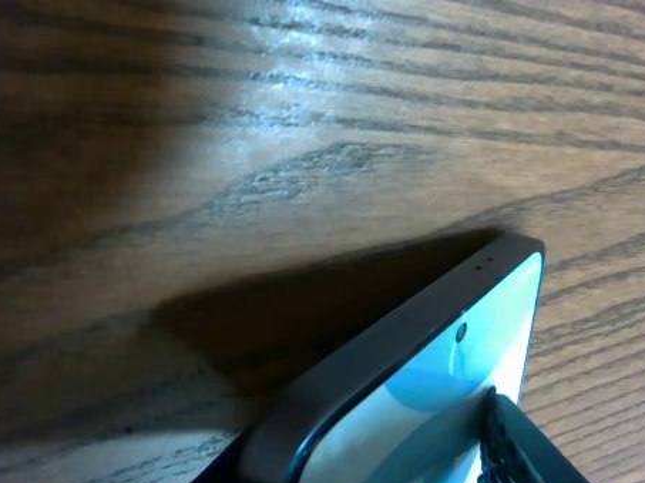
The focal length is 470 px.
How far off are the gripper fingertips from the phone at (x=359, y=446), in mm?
It measures 25mm.
